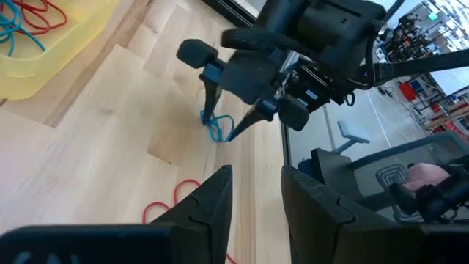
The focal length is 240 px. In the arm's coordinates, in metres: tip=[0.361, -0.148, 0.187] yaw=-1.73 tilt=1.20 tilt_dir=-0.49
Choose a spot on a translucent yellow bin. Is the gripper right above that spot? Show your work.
Translucent yellow bin: pixel (28, 69)
Where the gripper would land: (122, 256)
Gap right in the image ≈ -0.129 m
Gap up in the image ≈ 0.103 m
Image right, in the arm's axes = (cos(yaw), sin(yaw)) = (cos(-1.73), sin(-1.73)) = (-0.159, -0.987)
Image up, in the arm's axes = (-sin(yaw), cos(yaw)) = (0.987, -0.159)
Move = gap right · image right + gap up · image up = -0.129 · (-0.159, -0.987) + 0.103 · (0.987, -0.159) = (0.122, 0.111) m
Target = tip + move = (0.361, -0.148) + (0.122, 0.111) = (0.483, -0.037) m
Distance to move = √(0.122² + 0.111²) = 0.165 m
Lined up (within 0.02 m)? 0.165 ≥ 0.02, so no
